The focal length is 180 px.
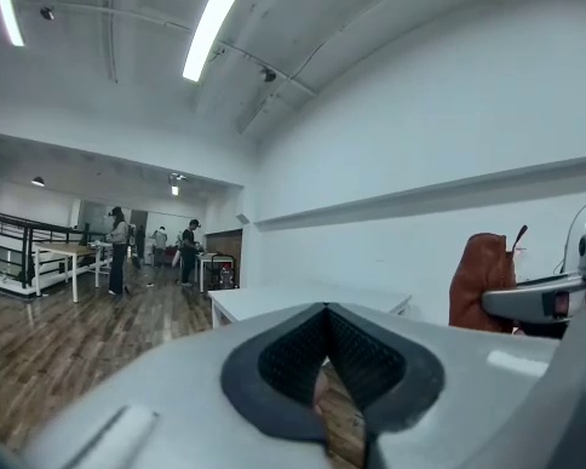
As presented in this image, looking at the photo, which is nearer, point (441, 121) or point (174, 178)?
point (441, 121)

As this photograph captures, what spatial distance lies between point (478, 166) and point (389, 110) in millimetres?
814

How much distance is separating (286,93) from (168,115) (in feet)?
6.189

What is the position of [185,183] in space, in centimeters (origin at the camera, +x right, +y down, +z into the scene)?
(-313.4, -138.7, 489.4)

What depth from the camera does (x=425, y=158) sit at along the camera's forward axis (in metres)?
0.905

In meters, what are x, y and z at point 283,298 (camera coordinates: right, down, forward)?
(-0.063, 0.410, 1.158)

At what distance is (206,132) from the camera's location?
2632 millimetres

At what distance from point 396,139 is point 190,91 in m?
2.955

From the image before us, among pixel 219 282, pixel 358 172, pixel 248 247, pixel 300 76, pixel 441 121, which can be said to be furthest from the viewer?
pixel 219 282

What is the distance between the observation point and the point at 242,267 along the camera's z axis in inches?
123.86

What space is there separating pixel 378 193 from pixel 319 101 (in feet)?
4.843

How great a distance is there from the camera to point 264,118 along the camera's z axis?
249.0 centimetres

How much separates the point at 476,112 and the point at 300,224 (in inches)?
76.66

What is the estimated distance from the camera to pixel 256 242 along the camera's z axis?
3067 millimetres

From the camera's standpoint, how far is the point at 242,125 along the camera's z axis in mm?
2804

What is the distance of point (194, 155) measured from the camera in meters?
2.561

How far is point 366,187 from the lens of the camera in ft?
4.223

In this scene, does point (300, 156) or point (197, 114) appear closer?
point (300, 156)

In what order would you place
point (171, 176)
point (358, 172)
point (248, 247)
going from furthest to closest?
1. point (171, 176)
2. point (248, 247)
3. point (358, 172)

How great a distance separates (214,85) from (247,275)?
284.5 cm

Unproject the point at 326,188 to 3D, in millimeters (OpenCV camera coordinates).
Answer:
(308, -432, 1652)

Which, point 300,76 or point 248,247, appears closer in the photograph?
point 300,76

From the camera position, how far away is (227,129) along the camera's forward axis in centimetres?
282.0
